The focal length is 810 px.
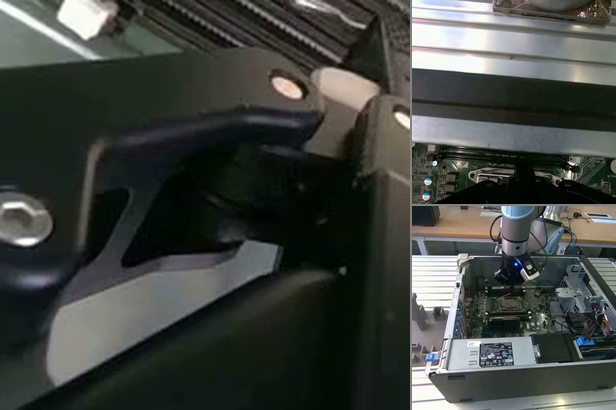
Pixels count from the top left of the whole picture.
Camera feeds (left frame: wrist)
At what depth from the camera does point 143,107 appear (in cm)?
9.4

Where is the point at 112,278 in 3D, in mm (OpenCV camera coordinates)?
(-10, 8, 101)

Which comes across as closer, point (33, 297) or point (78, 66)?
point (33, 297)

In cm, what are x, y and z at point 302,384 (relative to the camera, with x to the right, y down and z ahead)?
(0.9, 1.6, 7.4)

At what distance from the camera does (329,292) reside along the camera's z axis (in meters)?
0.085

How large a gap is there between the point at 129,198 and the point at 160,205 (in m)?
0.012

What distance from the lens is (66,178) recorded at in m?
0.081

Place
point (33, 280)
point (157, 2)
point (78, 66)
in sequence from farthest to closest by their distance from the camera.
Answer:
point (157, 2) → point (78, 66) → point (33, 280)

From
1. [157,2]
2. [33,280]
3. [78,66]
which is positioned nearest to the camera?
[33,280]

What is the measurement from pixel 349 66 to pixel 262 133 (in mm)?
51

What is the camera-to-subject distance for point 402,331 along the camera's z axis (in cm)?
7.4

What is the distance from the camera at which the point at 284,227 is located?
0.112 meters

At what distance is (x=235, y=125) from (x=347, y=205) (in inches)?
0.67

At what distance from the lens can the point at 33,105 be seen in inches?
3.44

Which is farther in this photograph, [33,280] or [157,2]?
[157,2]

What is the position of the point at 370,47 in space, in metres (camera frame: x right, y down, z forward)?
(0.030, -0.028, 0.142)

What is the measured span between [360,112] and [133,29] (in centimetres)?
8.2

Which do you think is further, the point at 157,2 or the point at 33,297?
the point at 157,2

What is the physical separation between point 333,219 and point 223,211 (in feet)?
0.050

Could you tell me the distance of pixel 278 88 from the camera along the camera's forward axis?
110 millimetres

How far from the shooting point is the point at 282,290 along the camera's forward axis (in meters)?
0.084

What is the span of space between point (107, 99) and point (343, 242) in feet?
0.103

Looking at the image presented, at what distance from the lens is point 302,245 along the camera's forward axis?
110 millimetres
